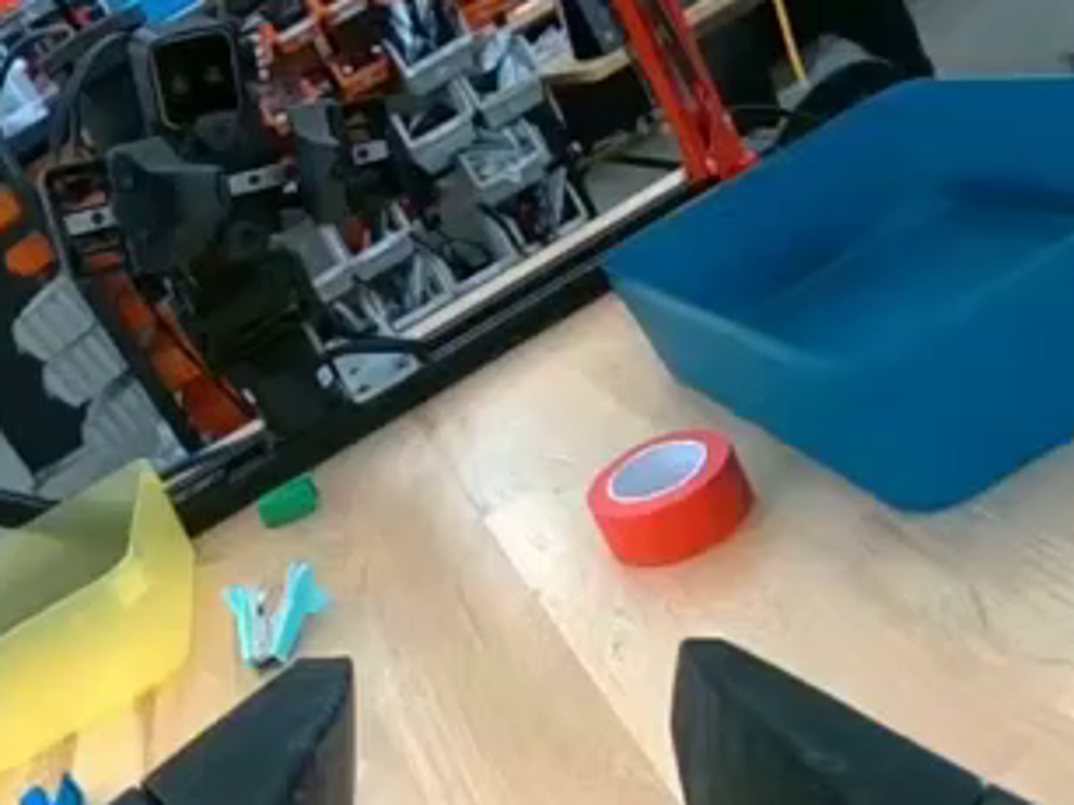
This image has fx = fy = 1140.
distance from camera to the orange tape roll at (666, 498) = 43.1 cm
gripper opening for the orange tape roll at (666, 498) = 5.8 cm
